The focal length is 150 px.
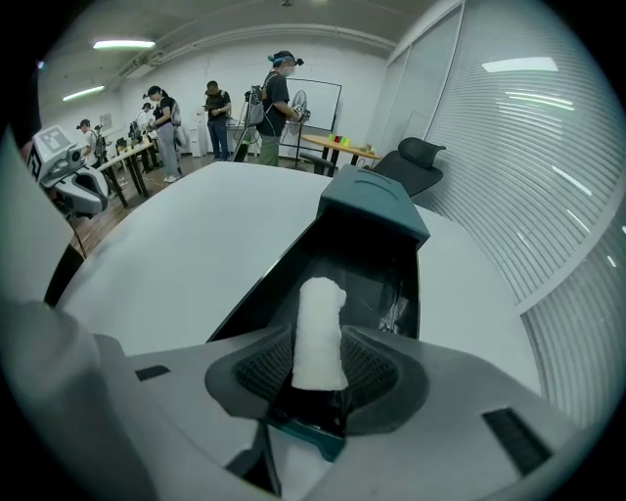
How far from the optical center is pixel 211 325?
11.8 cm

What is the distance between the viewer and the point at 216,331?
78mm

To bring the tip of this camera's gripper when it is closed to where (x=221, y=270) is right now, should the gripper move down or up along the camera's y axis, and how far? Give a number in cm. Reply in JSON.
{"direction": "up", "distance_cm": 3.1}

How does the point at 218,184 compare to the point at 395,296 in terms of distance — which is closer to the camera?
the point at 395,296

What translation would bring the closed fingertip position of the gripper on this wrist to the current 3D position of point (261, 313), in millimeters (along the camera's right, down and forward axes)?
(-42, 3, 18)

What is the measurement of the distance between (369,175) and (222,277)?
34.7 cm

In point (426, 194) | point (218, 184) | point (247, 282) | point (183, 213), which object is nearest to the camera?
point (247, 282)

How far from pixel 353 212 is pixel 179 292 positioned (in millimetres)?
231

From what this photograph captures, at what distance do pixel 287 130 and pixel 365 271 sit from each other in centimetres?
357.1

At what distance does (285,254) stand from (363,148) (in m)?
1.870

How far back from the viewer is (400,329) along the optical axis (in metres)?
0.129

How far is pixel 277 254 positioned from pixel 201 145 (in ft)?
14.109

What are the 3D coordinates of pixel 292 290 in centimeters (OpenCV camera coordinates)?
(-2.5, 4.3, 16.3)

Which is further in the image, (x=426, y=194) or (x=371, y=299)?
(x=426, y=194)

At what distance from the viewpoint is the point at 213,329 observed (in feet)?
0.380

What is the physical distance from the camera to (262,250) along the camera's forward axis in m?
0.193

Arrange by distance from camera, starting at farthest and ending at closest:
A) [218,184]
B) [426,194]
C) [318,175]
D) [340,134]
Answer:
[340,134]
[426,194]
[318,175]
[218,184]

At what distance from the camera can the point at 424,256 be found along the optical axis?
252mm

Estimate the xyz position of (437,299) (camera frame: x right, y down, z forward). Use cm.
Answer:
(18.9, 7.4, 18.4)

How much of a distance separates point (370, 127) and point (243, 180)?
3185 millimetres

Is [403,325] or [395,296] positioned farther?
[395,296]

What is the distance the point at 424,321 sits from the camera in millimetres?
157

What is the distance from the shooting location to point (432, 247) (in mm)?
284

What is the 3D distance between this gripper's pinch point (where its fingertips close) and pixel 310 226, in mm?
98

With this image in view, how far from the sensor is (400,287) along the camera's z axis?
0.172 m

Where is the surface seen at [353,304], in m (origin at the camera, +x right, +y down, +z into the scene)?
(0.044, 0.060, 0.160)

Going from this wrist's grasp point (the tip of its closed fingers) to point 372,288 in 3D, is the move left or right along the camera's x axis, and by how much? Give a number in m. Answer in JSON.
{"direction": "right", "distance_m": 0.079}
